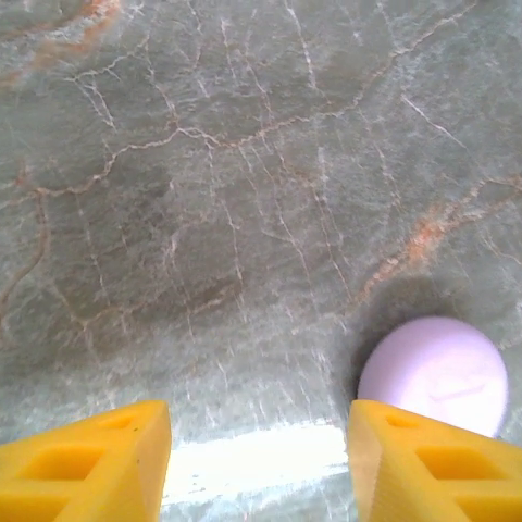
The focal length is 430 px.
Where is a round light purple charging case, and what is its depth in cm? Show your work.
Pixel: (437, 370)
Edges: (374, 349), (507, 388)
Apparent span = sqrt((507 - 374)^2 + (388 - 349)^2) = 139 px
Actual span: about 4.4 cm
Distance = focal length * actual span / apparent span = 430 * 4.4 / 139 = 13.6 cm
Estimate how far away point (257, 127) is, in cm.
11.6
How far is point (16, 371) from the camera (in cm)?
10.5
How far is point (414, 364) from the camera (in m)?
0.123
